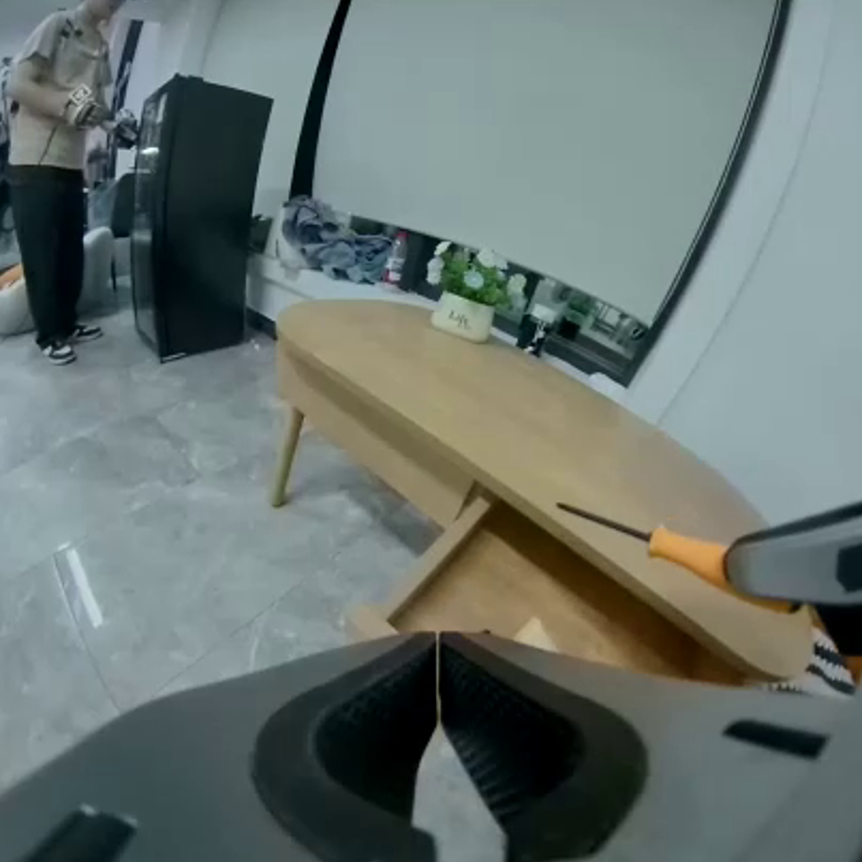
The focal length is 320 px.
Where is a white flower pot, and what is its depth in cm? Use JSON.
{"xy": [463, 317], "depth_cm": 60.9}
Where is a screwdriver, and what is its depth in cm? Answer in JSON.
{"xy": [700, 557], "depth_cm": 14.8}
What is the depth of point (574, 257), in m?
0.78
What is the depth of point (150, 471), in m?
0.69
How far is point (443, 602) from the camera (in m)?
0.31
